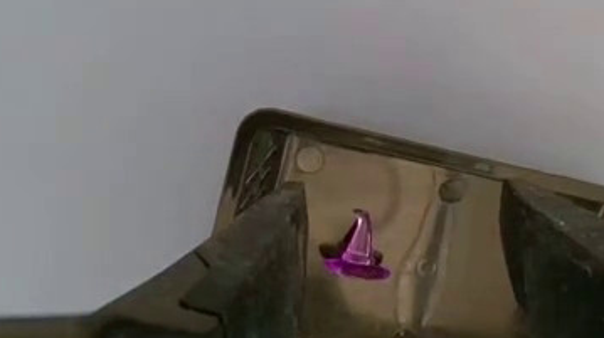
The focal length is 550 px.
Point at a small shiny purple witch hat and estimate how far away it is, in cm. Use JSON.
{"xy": [354, 259], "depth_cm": 18.8}
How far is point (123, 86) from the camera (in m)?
0.175
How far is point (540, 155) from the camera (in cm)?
19.7
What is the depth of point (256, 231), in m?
0.081
